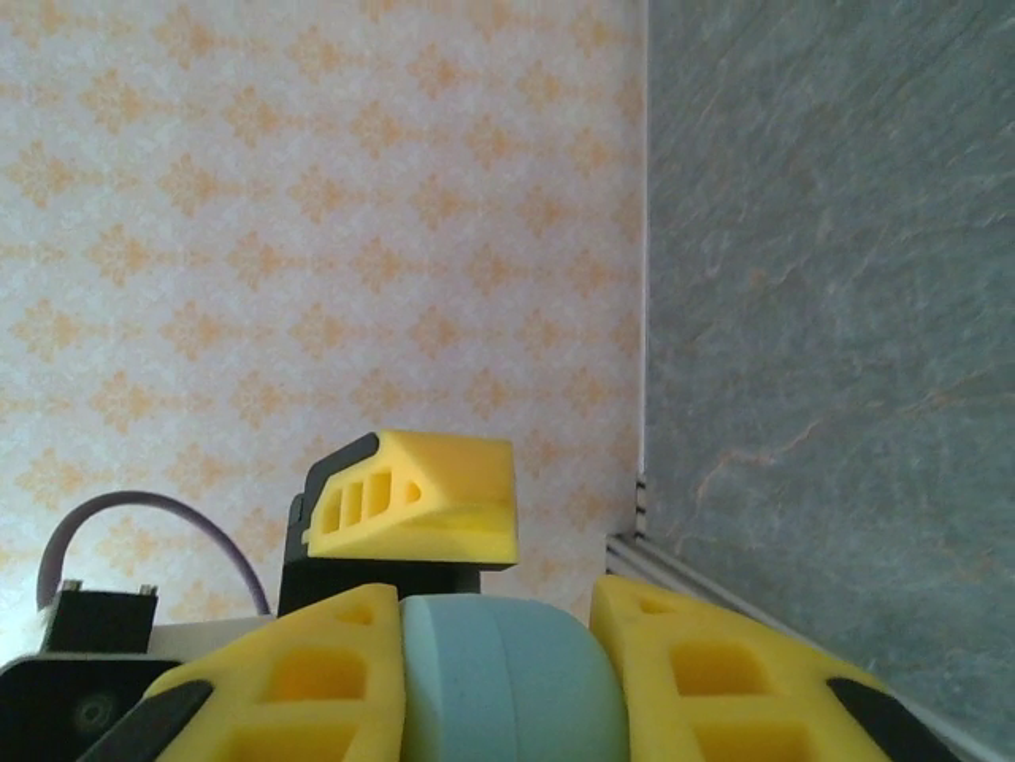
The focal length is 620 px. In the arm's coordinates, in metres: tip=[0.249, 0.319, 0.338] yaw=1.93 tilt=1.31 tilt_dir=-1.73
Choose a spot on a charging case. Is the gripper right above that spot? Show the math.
Charging case: pixel (505, 683)
Where the gripper would land: right of the picture
Error right in the picture ≈ 0.026 m, ignoring height (the point only appears left of the landing spot because of the viewpoint)
Error up in the picture ≈ 0.001 m
Picture right, in the arm's axes = (cos(yaw), sin(yaw)) = (cos(1.93), sin(1.93)) = (-0.352, 0.936)
Picture up, in the arm's axes = (-sin(yaw), cos(yaw)) = (-0.936, -0.352)
Move = error right × picture right + error up × picture up = 0.026 × (-0.352, 0.936) + 0.001 × (-0.936, -0.352) = (-0.010, 0.024) m
New position = tip + move = (0.249, 0.319) + (-0.010, 0.024) = (0.239, 0.343) m
Length of the move = √((-0.010)² + 0.024²) = 0.026 m
Lined up (within 0.02 m)? 0.026 ≥ 0.02, so no
